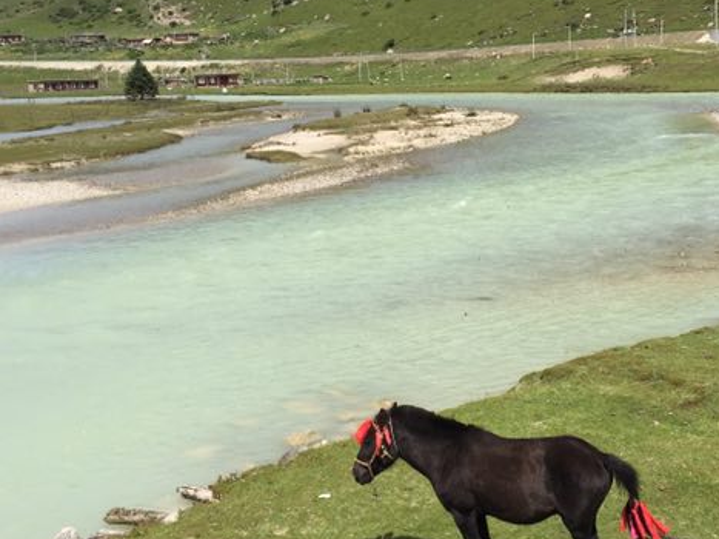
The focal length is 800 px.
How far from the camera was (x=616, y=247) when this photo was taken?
34.3 m

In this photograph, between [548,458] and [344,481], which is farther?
[344,481]

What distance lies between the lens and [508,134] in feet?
253

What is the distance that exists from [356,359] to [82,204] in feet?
134

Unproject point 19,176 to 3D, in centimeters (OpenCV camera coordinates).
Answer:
(-3043, -846, 7652)

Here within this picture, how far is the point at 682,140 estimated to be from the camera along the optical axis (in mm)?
61696

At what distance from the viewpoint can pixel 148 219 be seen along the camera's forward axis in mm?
51832

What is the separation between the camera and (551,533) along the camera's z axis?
1272 cm

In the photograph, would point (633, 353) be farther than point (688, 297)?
No

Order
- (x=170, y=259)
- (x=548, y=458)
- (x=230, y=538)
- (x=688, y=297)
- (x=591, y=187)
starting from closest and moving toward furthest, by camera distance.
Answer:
(x=548, y=458)
(x=230, y=538)
(x=688, y=297)
(x=170, y=259)
(x=591, y=187)

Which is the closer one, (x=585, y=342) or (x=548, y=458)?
(x=548, y=458)

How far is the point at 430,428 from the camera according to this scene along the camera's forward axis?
10.9 metres

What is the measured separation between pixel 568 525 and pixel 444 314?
18.3m

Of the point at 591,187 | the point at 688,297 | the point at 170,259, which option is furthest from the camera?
the point at 591,187

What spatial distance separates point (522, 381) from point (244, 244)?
2462cm

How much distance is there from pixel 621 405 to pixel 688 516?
4886 millimetres

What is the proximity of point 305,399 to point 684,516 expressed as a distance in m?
12.2

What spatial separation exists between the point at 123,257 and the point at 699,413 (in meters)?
32.2

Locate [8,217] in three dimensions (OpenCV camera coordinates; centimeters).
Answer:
(-2349, -352, 5738)

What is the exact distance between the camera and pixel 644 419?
54.1 feet

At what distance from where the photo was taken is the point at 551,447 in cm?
1013

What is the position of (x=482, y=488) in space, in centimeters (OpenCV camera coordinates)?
(162, 286, 1040)

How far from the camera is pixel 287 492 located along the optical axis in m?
15.7
